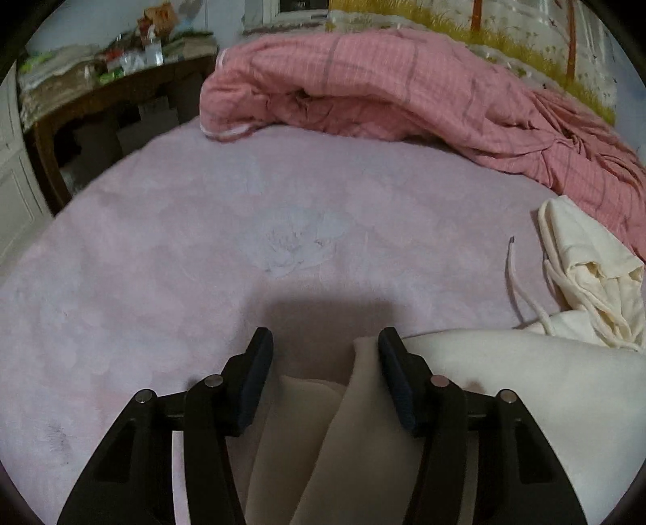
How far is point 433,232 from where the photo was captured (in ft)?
0.59

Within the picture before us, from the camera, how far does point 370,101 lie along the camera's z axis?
0.29m

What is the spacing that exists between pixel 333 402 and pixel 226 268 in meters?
0.10

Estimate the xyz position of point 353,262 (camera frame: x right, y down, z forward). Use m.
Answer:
(0.020, -0.004, 0.152)

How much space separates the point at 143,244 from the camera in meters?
0.16

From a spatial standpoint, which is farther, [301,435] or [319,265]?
[319,265]

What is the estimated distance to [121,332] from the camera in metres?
0.11

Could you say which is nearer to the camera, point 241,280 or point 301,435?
point 301,435

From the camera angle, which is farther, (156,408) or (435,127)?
(435,127)

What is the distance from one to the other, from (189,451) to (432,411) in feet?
0.23

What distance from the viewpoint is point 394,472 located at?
0.225 ft

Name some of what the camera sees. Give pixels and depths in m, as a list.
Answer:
- pink sheet [202, 242]: 0.164 m

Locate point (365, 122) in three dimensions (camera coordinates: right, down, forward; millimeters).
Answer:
(67, -225, 328)

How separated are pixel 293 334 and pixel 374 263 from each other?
0.07 m

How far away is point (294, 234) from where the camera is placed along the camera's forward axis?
0.17 meters

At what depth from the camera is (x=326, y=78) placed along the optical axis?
0.25m

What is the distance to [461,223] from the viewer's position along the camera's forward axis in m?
0.19

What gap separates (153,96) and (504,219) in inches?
44.67
